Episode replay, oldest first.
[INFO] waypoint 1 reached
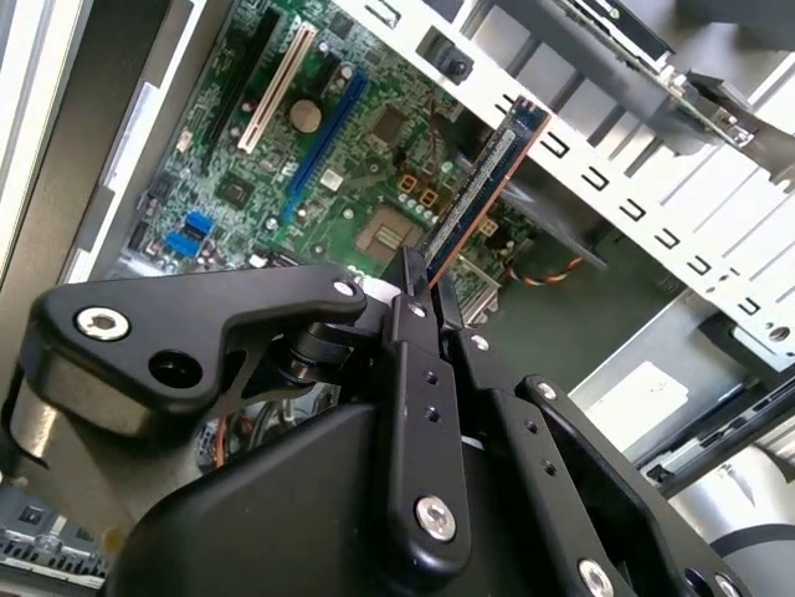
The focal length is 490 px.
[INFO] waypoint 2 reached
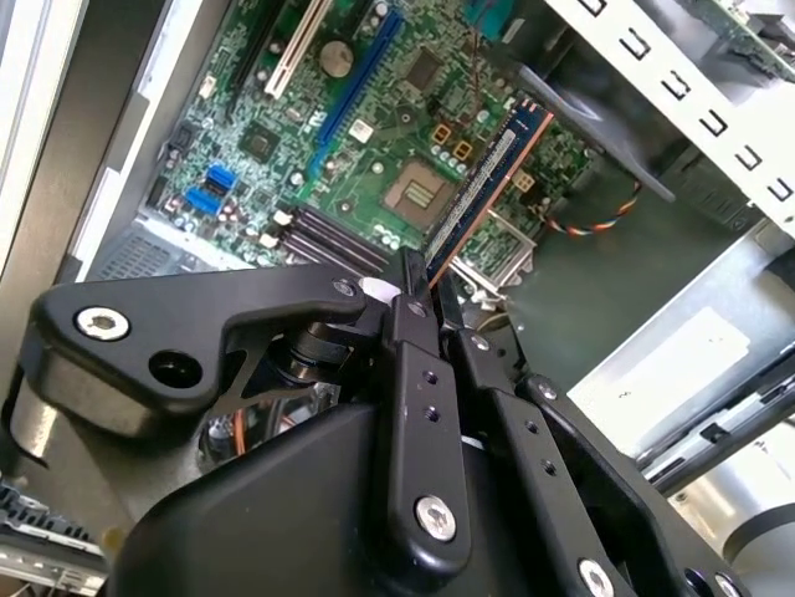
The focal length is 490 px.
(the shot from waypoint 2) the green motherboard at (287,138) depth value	32.8 cm
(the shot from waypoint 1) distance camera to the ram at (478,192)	13.6 cm
